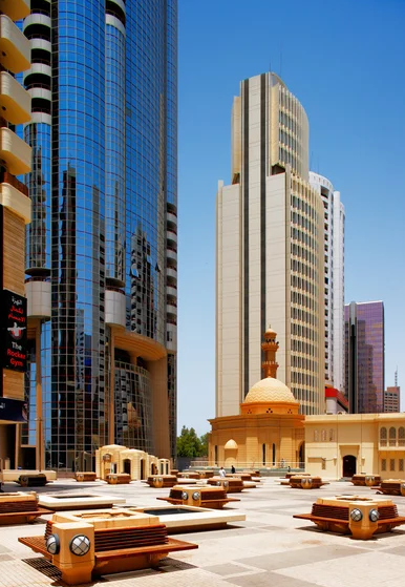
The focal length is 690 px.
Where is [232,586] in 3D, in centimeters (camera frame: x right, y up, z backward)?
(56, -550, -1309)

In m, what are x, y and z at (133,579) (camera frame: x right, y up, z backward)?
(-1.34, -5.57, -13.60)

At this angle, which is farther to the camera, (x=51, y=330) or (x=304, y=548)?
(x=51, y=330)

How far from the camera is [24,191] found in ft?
147

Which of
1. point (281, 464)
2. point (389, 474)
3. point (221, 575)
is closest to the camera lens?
point (221, 575)

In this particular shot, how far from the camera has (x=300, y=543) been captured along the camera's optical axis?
723 inches

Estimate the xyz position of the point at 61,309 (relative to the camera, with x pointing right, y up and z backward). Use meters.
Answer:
(-16.09, -1.79, -79.22)

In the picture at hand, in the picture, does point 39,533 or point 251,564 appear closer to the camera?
point 251,564

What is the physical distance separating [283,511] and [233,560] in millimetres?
11690

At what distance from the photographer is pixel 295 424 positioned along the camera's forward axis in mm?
75287

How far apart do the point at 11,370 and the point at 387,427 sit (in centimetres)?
3188

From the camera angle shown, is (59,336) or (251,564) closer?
(251,564)

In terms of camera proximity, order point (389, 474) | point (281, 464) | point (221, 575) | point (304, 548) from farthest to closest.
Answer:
point (281, 464), point (389, 474), point (304, 548), point (221, 575)

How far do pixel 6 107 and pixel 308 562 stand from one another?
122ft

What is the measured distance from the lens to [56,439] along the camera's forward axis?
254 feet

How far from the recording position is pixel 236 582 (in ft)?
44.3

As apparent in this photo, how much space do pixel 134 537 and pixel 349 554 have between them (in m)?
5.51

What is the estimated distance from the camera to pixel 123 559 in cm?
1412

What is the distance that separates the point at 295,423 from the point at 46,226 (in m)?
35.7

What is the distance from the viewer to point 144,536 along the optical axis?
14.4 metres

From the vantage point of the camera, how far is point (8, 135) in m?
42.9

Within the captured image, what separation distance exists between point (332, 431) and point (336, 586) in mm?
48577

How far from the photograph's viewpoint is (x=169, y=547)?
46.9ft
